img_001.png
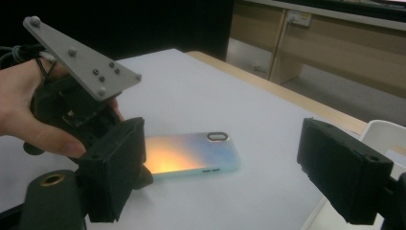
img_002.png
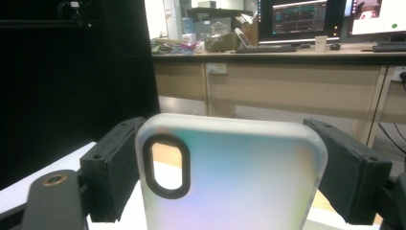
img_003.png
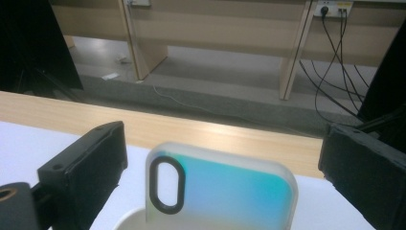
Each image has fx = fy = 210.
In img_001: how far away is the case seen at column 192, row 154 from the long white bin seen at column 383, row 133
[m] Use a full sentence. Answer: As the crow flies, the long white bin seen at column 383, row 133 to the case seen at column 192, row 154 is 0.233 metres.
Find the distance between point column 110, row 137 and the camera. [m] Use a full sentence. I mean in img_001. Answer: Relative to the camera, point column 110, row 137 sits at a depth of 0.076 metres.
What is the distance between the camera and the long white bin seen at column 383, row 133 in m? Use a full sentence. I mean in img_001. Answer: In camera coordinates, the long white bin seen at column 383, row 133 has a depth of 0.232 metres.
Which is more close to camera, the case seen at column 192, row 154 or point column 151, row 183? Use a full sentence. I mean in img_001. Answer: For the case seen at column 192, row 154 versus point column 151, row 183, closer to the camera is point column 151, row 183.
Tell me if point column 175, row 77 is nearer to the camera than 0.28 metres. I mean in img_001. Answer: no
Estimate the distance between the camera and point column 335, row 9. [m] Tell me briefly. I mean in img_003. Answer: Point column 335, row 9 sits 1.140 metres from the camera.
